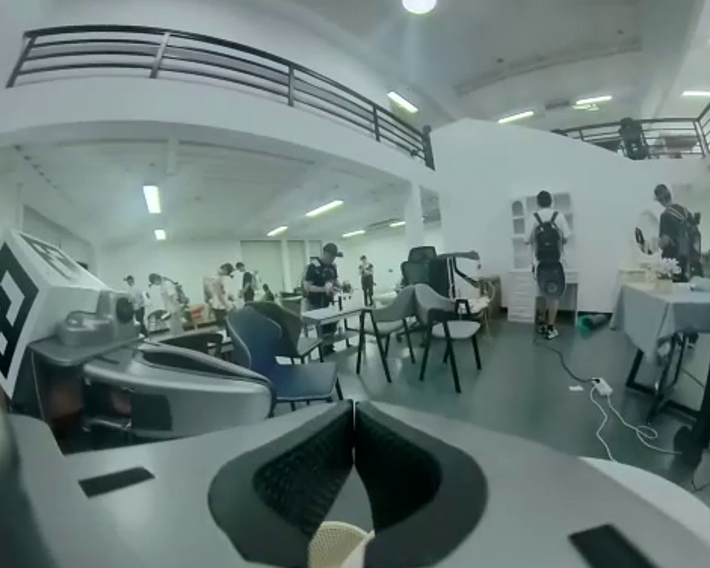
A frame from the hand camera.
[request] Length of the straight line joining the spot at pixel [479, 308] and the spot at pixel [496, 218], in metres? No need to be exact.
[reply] 2.2
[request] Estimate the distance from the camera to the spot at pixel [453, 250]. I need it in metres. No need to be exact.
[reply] 4.4
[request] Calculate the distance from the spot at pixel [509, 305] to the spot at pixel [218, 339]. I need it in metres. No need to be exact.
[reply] 4.0
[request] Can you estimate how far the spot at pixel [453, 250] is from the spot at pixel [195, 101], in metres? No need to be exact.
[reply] 4.6
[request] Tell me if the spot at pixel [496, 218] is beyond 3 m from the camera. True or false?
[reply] true
